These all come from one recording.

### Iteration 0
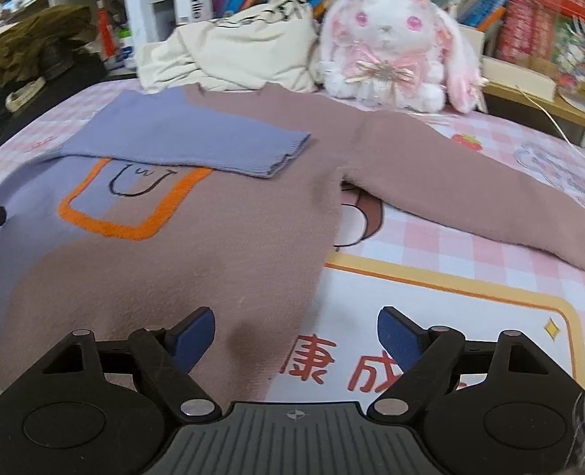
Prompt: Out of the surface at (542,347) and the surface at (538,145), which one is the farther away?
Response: The surface at (538,145).

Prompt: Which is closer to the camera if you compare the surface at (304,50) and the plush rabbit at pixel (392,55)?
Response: The plush rabbit at pixel (392,55).

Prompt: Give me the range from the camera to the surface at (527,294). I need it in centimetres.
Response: ~17.7 centimetres.


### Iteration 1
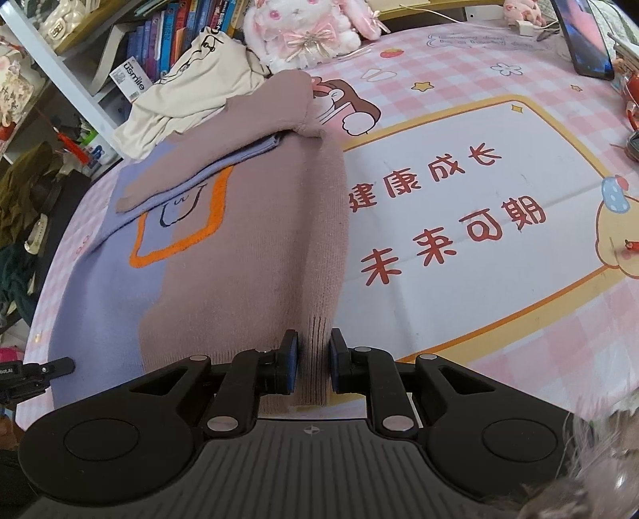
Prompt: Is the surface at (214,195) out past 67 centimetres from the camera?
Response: No.


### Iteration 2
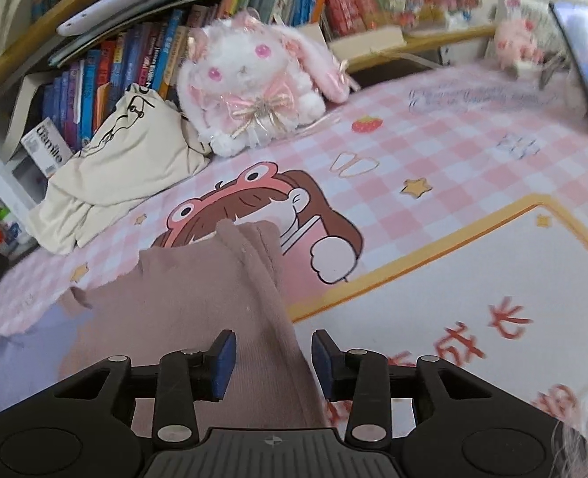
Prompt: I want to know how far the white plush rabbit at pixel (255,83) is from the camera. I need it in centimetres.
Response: ~35.3 centimetres.

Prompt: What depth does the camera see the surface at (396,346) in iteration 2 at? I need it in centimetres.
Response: ~17.5 centimetres.

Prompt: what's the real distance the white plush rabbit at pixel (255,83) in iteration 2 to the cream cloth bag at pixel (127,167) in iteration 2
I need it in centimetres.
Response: ~22.1 centimetres.

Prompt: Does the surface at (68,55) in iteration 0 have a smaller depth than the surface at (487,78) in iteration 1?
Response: No.

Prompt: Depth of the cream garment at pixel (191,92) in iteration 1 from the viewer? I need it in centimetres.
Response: ~44.4 centimetres.

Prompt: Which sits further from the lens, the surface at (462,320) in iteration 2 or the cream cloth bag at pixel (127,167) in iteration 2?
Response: The cream cloth bag at pixel (127,167) in iteration 2.

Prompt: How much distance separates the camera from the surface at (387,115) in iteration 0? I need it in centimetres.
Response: ~32.2 centimetres.

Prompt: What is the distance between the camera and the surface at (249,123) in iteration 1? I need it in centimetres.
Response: ~31.9 centimetres.

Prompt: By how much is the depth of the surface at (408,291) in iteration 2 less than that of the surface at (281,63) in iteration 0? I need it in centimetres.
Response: 21.7 centimetres.

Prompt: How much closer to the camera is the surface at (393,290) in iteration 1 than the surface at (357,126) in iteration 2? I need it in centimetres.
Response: 19.6 centimetres.

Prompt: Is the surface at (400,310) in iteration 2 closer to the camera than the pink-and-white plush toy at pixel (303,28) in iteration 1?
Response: Yes.

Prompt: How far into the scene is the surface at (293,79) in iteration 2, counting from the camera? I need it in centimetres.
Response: ~36.6 centimetres.

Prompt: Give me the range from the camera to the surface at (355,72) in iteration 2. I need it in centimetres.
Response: ~44.6 centimetres.

